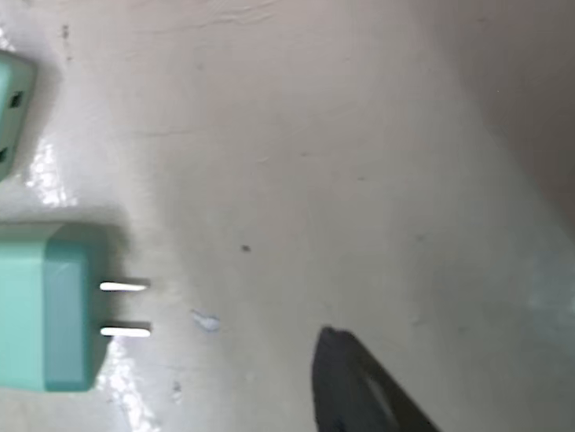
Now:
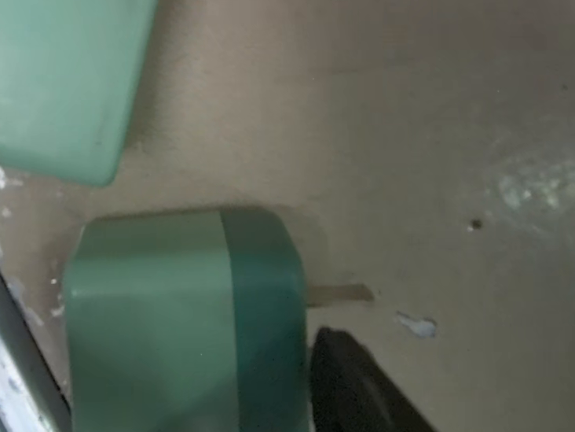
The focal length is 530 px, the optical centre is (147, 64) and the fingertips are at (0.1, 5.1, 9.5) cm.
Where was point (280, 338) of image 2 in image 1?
[70, 301]
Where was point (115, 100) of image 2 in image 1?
out of view
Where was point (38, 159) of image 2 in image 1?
out of view
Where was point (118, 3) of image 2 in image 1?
out of view
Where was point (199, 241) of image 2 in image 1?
[30, 236]
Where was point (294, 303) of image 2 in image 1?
[79, 278]
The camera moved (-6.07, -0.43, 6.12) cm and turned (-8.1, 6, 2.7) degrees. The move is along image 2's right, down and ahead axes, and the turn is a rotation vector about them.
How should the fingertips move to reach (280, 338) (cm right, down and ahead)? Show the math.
Match in image 1: (70, 301)
Lens distortion: small
Without the rotation = (70, 301) rotated by (8.1, -6, -2.7) degrees = (27, 224)
Disparity in x = 27 − 280 = -253 px
Pixels from centre = 27 − 147 = -120 px
Depth = (focal length × move right − pixels from centre × move ahead) / disparity = (530 × (-6.07) − (-120) × 6.12) / (-253) = (-3217.1 − (-734.4)) / (-253) = -2482.7 / (-253) = 9.8 cm
Right of the camera ≈ 2.5 cm
Down from the camera ≈ 4.8 cm
Offset = (right, down, depth) − fingertips = (2.5, 4.8, 9.8) − (0.1, 5.1, 9.5) = (2.4, -0.3, 0.3) cm
Is that point where the fingertips would close? maybe
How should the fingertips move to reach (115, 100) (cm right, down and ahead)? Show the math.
Match in image 1: out of view, so can't triangulate
Estimated depth ≈ 9.5 cm
Right of the camera = (x − centre x) × depth / focal length = (115 − 147) × 9.5 / 530 = -0.6 cm
Down from the camera = (y − centre y) × depth / focal length = (100 − 64) × 9.5 / 530 = 0.6 cm
Offset = (right, down, depth) − fingertips = (-0.6, 0.6, 9.5) − (0.1, 5.1, 9.5) = (-0.7, -4.5, 0.0) cm
Is that point where the fingertips would close? no
